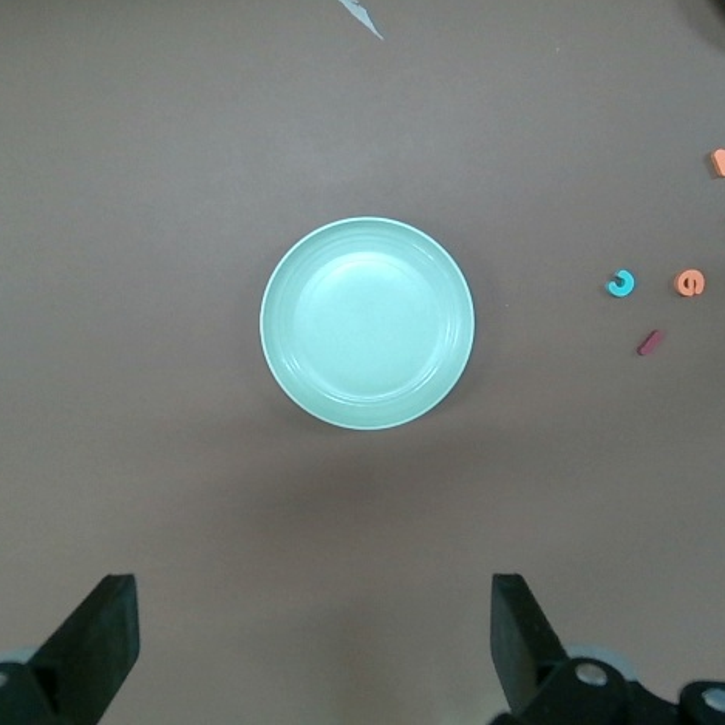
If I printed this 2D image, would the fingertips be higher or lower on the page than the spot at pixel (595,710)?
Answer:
higher
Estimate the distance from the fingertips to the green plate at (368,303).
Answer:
~42.3 cm
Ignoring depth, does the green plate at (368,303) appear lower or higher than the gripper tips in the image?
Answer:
higher
